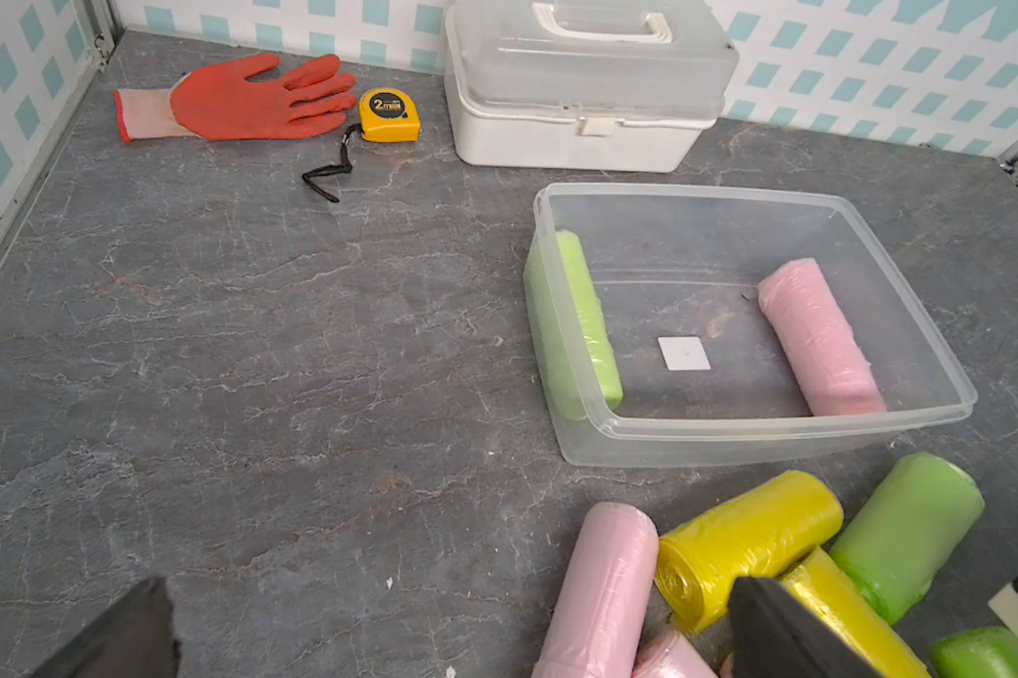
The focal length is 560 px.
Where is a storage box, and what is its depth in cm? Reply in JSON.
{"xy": [590, 59], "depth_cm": 49.5}
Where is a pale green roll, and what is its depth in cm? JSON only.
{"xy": [909, 528], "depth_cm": 38.6}
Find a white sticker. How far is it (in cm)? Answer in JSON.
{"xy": [680, 349], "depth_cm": 48.4}
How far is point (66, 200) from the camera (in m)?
0.469
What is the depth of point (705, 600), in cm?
33.4
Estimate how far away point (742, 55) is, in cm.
68.3
